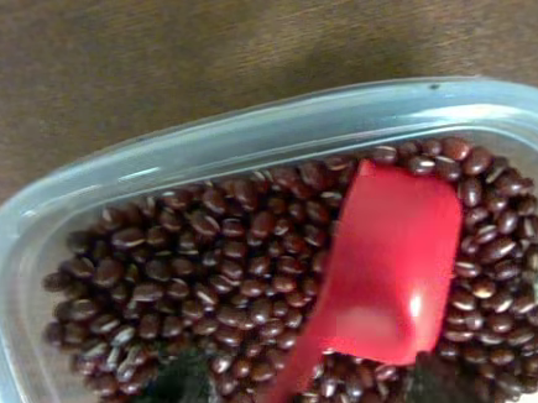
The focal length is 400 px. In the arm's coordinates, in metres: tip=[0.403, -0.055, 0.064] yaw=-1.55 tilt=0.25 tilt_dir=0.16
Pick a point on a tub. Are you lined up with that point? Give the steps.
Tub: pixel (15, 252)
Spot straight below the gripper: (316, 321)
Error right in the image ≈ -0.071 m
Error up in the image ≈ 0.027 m
Image right, in the arm's axes = (cos(yaw), sin(yaw)) = (cos(-1.55), sin(-1.55)) = (0.021, -1.000)
Image up, in the arm's axes = (-sin(yaw), cos(yaw)) = (1.000, 0.021)
Move = error right × image right + error up × image up = -0.071 × (0.021, -1.000) + 0.027 × (1.000, 0.021) = (0.026, 0.072) m
Target = tip + move = (0.403, -0.055) + (0.026, 0.072) = (0.429, 0.017) m
Length of the move = √(0.026² + 0.072²) = 0.077 m
Lined up (within 0.02 m)? 0.077 ≥ 0.02, so no
